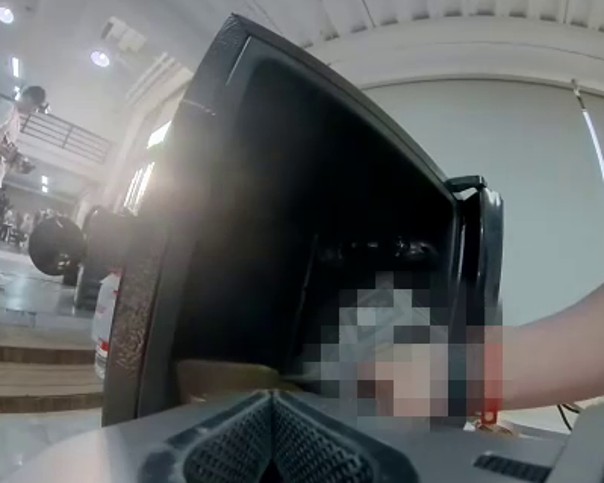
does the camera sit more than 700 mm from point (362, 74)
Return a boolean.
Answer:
True
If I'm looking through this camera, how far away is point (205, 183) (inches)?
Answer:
Around 5.2 in.
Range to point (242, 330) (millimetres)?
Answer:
Around 451 mm.
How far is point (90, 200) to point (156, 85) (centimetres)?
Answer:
Around 334.5 cm.
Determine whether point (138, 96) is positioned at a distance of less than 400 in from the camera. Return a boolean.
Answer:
True
